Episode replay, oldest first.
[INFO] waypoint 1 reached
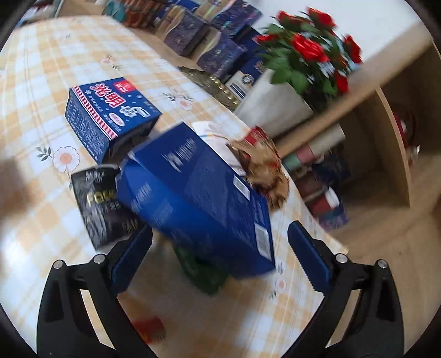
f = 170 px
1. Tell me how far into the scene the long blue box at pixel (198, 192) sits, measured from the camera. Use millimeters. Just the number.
124
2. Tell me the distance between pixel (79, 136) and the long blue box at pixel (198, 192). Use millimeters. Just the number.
138
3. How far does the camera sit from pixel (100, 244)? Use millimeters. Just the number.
94
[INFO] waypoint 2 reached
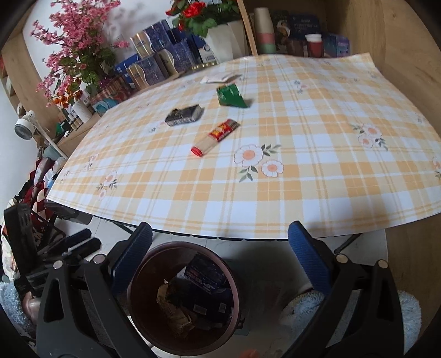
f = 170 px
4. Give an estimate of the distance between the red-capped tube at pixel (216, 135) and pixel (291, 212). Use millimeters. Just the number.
154
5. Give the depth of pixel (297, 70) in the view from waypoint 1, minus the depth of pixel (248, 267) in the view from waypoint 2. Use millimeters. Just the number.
-300
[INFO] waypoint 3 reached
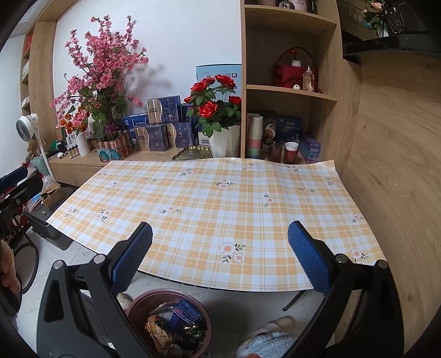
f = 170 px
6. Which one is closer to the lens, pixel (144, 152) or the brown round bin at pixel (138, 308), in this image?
brown round bin at pixel (138, 308)
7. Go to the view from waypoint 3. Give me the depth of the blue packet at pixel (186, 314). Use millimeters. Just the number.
374
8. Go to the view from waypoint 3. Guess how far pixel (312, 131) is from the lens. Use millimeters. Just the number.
881
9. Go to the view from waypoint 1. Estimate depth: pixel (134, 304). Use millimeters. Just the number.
95
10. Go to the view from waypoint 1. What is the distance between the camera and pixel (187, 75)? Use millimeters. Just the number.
437
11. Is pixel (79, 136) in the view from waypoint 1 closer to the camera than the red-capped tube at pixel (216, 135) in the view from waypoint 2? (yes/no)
Yes.
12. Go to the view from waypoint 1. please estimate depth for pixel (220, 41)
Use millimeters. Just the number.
469
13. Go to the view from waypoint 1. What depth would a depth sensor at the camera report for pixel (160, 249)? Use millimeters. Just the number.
140
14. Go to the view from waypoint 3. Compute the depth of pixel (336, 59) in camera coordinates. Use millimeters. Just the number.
474
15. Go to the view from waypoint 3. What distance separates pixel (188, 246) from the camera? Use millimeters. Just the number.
396
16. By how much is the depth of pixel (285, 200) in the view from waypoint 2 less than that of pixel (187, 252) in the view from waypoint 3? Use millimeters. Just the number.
214
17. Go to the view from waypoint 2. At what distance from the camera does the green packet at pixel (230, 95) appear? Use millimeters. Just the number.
280
